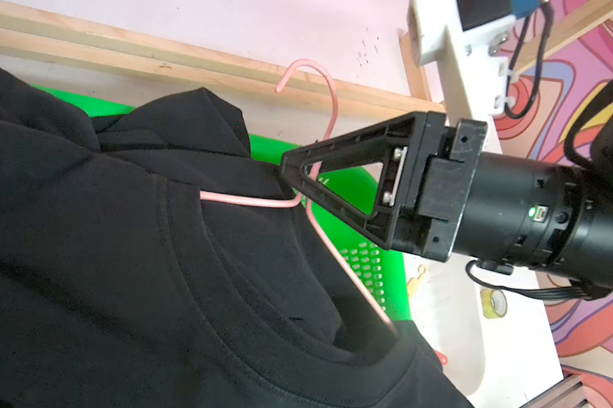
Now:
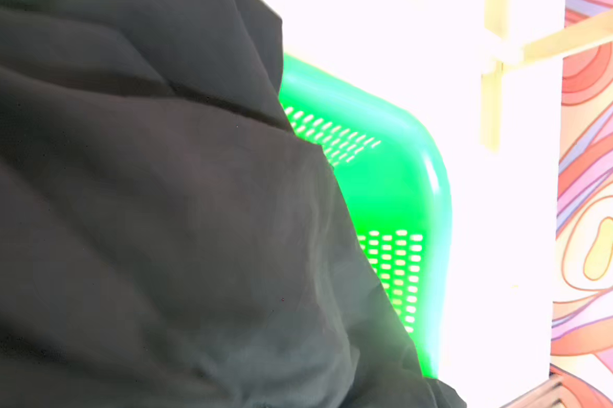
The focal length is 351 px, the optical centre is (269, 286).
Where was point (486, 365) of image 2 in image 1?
[490, 367]
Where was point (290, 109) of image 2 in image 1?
hidden
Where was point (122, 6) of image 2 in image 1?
[144, 122]
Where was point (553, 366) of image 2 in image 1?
[567, 367]
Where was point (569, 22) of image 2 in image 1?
hidden
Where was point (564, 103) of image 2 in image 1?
[504, 138]
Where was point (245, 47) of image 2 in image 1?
[216, 131]
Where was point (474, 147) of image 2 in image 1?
hidden
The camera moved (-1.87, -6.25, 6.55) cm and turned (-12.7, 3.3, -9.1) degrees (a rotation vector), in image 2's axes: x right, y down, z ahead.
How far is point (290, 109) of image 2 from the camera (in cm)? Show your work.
Same point in image 1: hidden, so can't triangulate
Depth by eye ≈ 19.1 cm
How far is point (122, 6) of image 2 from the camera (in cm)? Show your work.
Same point in image 1: (144, 122)
Lens distortion: small, but non-square pixels can throw off triangulation
Depth by eye ≈ 12.4 cm
